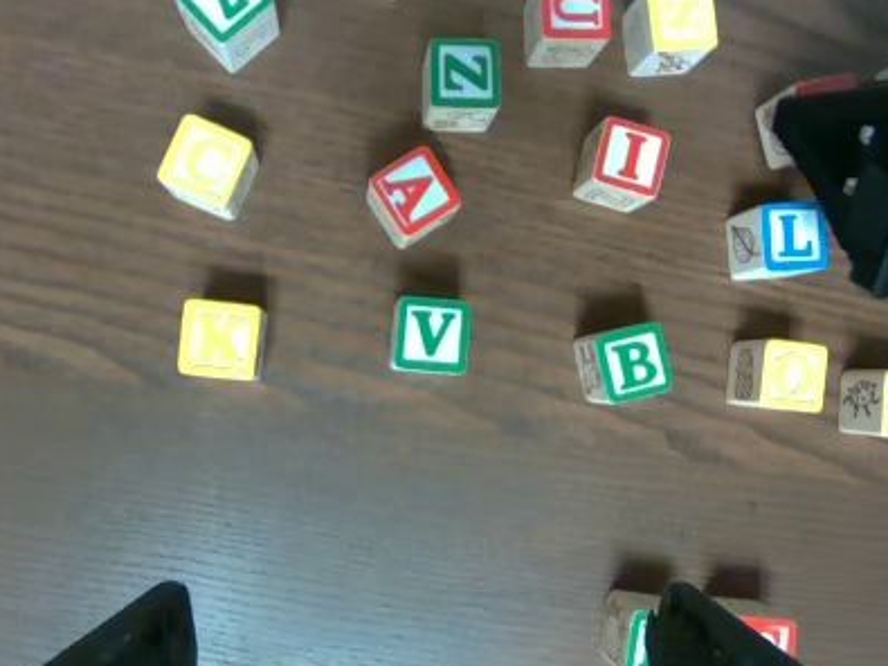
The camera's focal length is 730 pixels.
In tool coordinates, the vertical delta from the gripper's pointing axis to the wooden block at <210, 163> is 0.7 inches up.
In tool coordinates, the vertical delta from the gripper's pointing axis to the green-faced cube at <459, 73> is 1.9 inches up.
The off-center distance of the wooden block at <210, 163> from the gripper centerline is 3.3 inches left.
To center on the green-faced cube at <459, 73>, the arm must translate right.
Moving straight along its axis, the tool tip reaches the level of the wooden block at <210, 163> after 9.0 inches.
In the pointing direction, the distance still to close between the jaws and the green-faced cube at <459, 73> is 10.2 inches.
